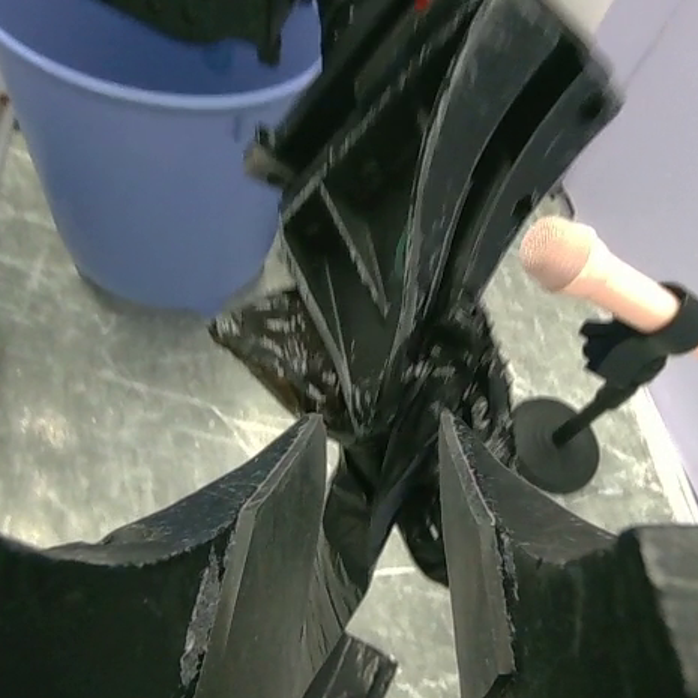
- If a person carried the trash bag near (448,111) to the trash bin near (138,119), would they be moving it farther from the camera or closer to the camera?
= farther
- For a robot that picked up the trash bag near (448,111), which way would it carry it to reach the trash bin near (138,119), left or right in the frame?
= left
